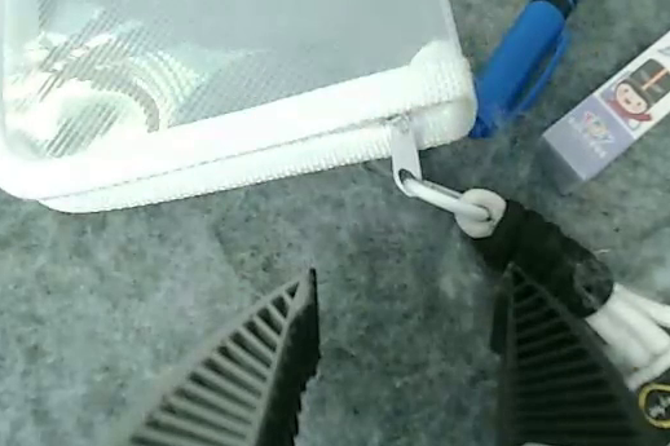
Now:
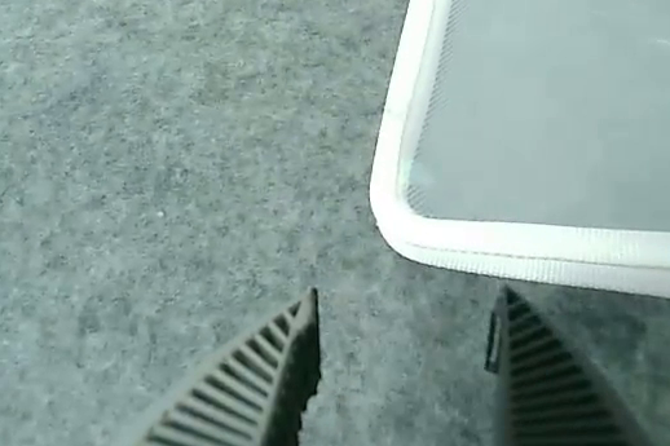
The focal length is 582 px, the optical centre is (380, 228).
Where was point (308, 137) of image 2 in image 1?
out of view
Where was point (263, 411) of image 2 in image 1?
on the gripper
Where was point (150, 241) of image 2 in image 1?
out of view
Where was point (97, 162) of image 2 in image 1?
out of view
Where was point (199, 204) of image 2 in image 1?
out of view
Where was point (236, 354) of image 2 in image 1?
on the gripper
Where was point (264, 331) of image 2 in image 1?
on the gripper
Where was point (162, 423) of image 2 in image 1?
on the gripper
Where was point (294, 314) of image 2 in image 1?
on the gripper
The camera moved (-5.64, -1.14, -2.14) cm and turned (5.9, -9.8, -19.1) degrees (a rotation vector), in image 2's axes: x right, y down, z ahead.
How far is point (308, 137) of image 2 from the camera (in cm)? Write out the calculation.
Same point in image 1: out of view, so can't triangulate
Depth ≈ 19.8 cm
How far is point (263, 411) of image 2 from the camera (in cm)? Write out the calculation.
Same point in image 1: it moves with the camera, so can't triangulate
Depth ≈ 9.2 cm
